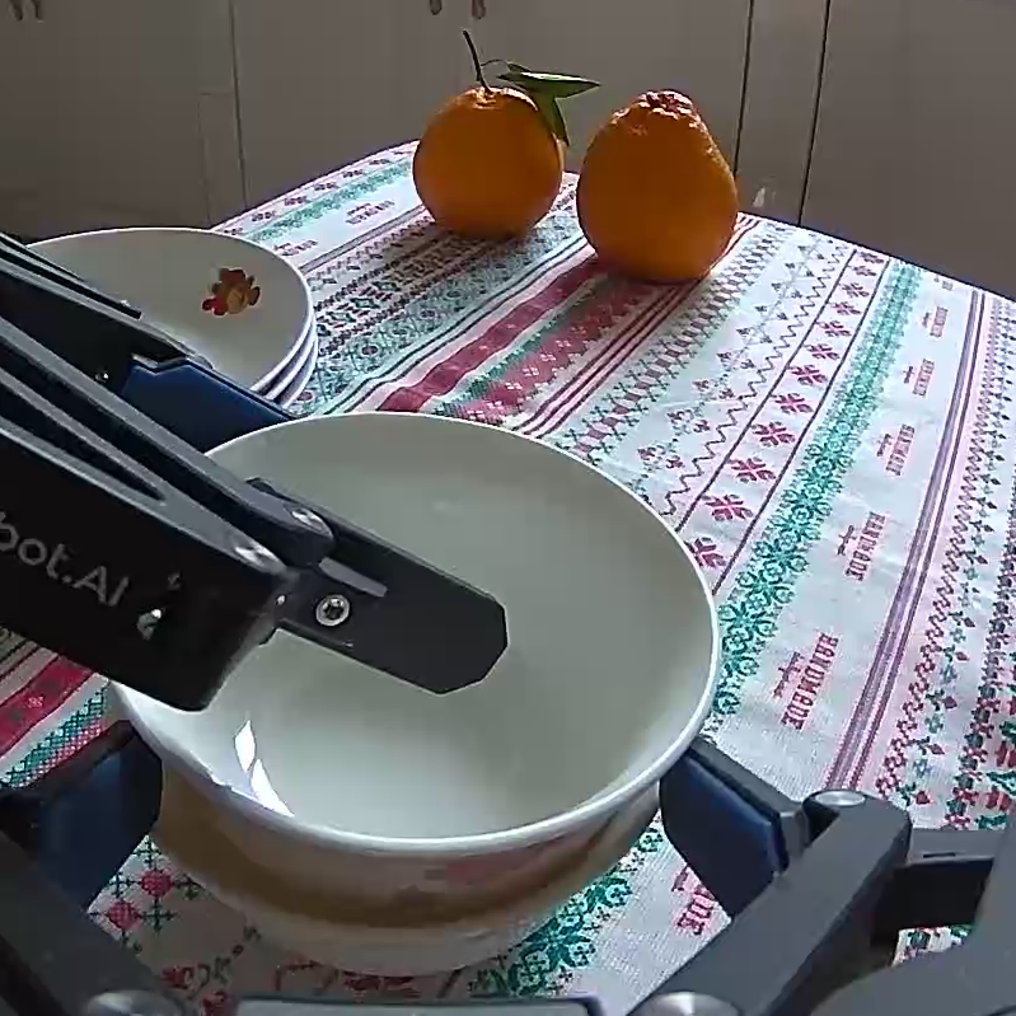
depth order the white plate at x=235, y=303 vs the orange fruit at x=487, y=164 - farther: orange fruit
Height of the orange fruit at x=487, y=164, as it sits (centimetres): 7.5
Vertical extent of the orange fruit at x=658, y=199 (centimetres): 8.5
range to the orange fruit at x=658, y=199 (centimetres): 41.6
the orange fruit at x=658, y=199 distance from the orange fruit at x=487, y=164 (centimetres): 9.3
